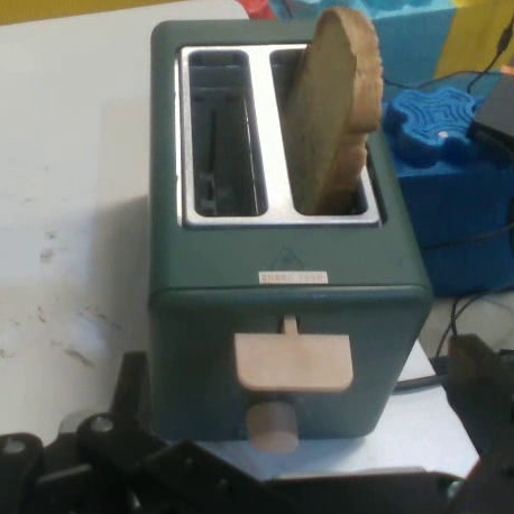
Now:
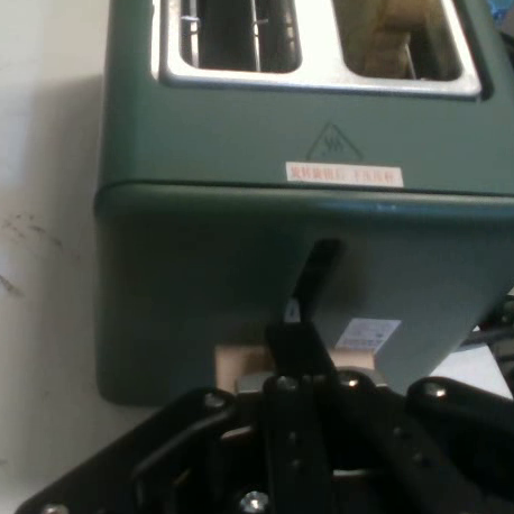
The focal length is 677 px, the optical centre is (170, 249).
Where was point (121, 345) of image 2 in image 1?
[167, 392]
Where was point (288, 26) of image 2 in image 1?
[261, 187]
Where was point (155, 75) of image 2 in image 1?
[180, 223]
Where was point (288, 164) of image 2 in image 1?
[260, 273]
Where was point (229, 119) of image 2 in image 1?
[224, 247]
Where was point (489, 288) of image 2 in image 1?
[399, 342]
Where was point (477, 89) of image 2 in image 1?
[376, 218]
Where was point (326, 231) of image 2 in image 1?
[285, 312]
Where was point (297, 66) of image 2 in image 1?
[266, 211]
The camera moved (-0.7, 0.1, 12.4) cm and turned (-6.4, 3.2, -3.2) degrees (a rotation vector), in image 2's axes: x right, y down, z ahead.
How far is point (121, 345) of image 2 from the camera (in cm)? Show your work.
In image 1: (167, 392)
Lens distortion: small
Without the rotation = (167, 392) rotated by (6.4, -3.2, 3.2) degrees = (124, 313)
Shift in y = 313 - 345 = -32 px
Pixels from centre = 313 - 249 = 64 px
Depth = (focal length * move down - pixels from centre * move ahead) / shift = (677 * 0.1 - 64 * 12.4) / (-32) = (67.7 - 793.6) / (-32) = -725.9 / (-32) = 22.7 cm
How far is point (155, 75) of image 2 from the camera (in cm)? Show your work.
In image 1: (180, 223)
Lens distortion: small
Without the rotation = (180, 223) rotated by (6.4, -3.2, 3.2) degrees = (146, 146)
Shift in y = 146 - 75 = 71 px
Pixels from centre = 146 - 249 = -103 px
Depth = (focal length * move down - pixels from centre * move ahead) / shift = (677 * 0.1 - (-103) * 12.4) / 71 = (67.7 - (-1277.2)) / 71 = 1344.9 / 71 = 18.9 cm
